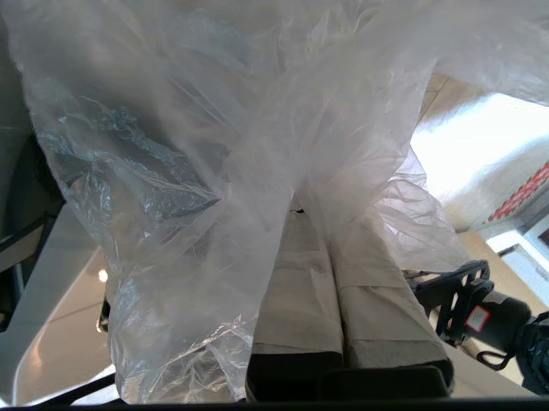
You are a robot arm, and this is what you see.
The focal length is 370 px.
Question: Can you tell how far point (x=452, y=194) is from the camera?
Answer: 170.0 cm

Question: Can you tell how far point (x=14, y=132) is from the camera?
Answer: 55.9 cm

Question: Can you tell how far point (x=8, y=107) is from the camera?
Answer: 53.0 cm

